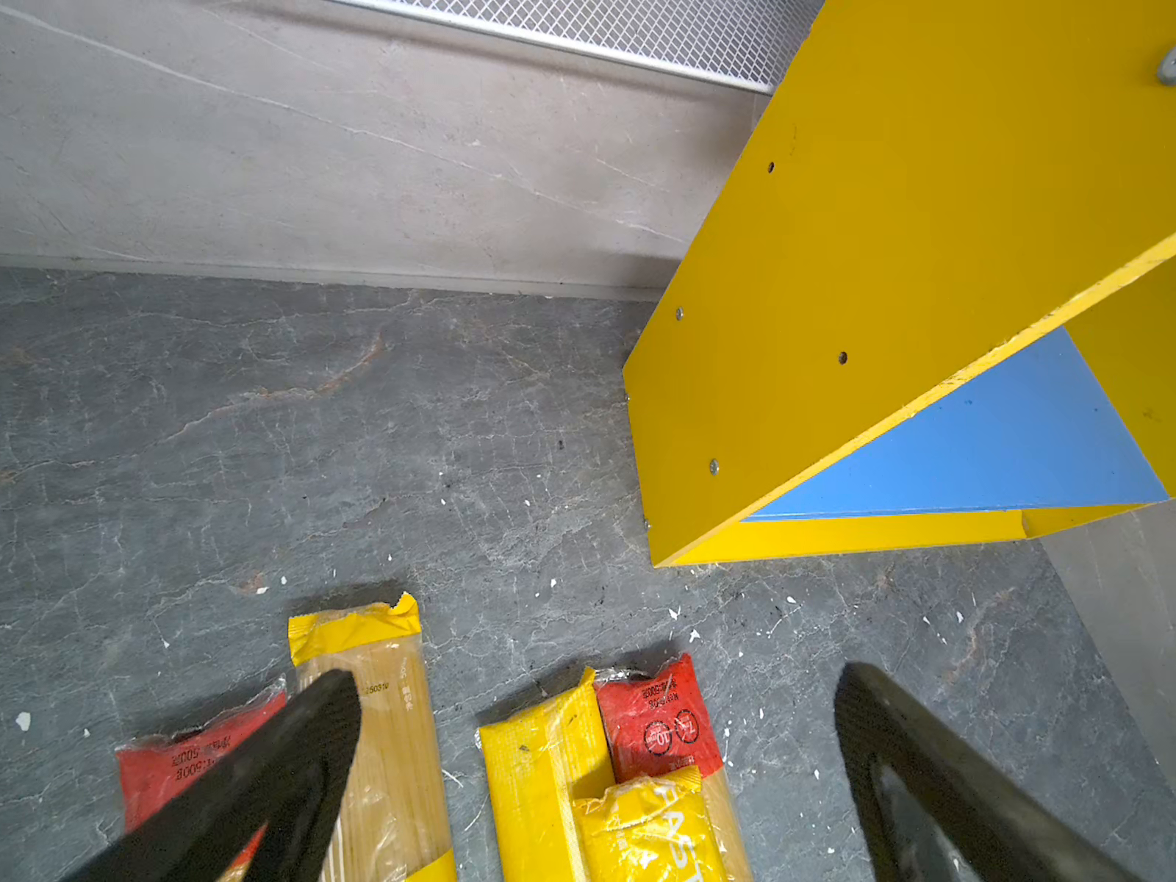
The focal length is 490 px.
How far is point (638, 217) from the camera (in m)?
0.53
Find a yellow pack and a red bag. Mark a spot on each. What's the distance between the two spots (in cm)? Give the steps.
Yellow pack: pixel (647, 834), depth: about 31.7 cm
Red bag: pixel (653, 711), depth: about 37.0 cm
Gap across the image: about 4.5 cm
Depth gap = 37.0 - 31.7 = 5.3 cm
Total distance = sqrt(gap across the image^2 + depth gap^2) = sqrt(4.5^2 + 5.3^2) = 7.0 cm
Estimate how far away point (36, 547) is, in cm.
33.4
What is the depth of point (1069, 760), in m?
0.49
